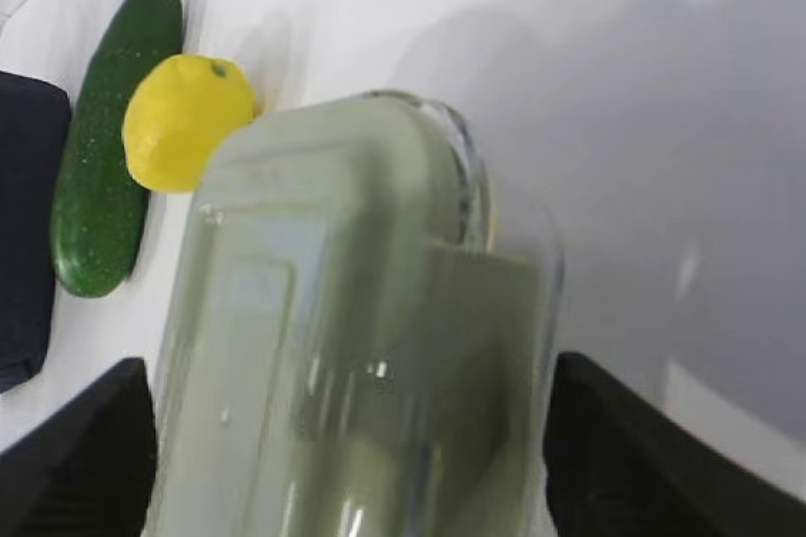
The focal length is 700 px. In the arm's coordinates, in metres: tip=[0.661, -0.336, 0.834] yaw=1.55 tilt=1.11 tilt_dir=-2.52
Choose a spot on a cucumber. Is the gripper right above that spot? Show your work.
Cucumber: pixel (100, 206)
Where the gripper would land: (345, 402)
Offset right in the picture ≈ -0.228 m
Offset up in the picture ≈ 0.131 m
Picture right, in the arm's axes = (cos(yaw), sin(yaw)) = (cos(1.55), sin(1.55)) = (0.021, 1.000)
Picture up, in the arm's axes = (-sin(yaw), cos(yaw)) = (-1.000, 0.021)
Move = offset right * picture right + offset up * picture up = -0.228 * (0.021, 1.000) + 0.131 * (-1.000, 0.021) = (-0.136, -0.225) m
Goal = tip + move = (0.661, -0.336) + (-0.136, -0.225) = (0.525, -0.561) m
Length of the move = sqrt((-0.136)^2 + (-0.225)^2) = 0.263 m
Lined up (within 0.02 m)? 0.263 >= 0.02, so no
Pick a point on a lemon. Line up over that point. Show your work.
Lemon: pixel (196, 99)
Where the gripper would land: (345, 402)
Offset right in the picture ≈ -0.114 m
Offset up in the picture ≈ 0.131 m
Picture right, in the arm's axes = (cos(yaw), sin(yaw)) = (cos(1.55), sin(1.55)) = (0.021, 1.000)
Picture up, in the arm's axes = (-sin(yaw), cos(yaw)) = (-1.000, 0.021)
Move = offset right * picture right + offset up * picture up = -0.114 * (0.021, 1.000) + 0.131 * (-1.000, 0.021) = (-0.133, -0.111) m
Goal = tip + move = (0.661, -0.336) + (-0.133, -0.111) = (0.528, -0.447) m
Length of the move = sqrt((-0.133)^2 + (-0.111)^2) = 0.173 m
Lined up before the move (within 0.02 m)? 0.173 >= 0.02, so no
